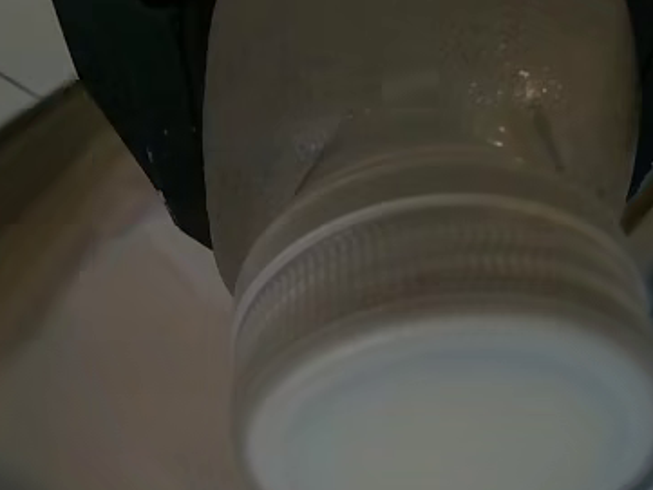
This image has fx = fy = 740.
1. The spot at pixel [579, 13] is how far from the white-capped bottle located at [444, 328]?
3.9cm
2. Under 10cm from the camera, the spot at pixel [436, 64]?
yes
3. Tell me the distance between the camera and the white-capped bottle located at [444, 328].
5.7cm
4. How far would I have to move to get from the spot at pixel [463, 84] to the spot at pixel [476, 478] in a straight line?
3.8cm
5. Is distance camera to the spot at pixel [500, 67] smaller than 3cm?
no
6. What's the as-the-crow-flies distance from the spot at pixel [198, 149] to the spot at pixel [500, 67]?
3.3cm
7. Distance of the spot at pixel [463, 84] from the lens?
7.1cm
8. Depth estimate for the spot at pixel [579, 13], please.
7.7cm
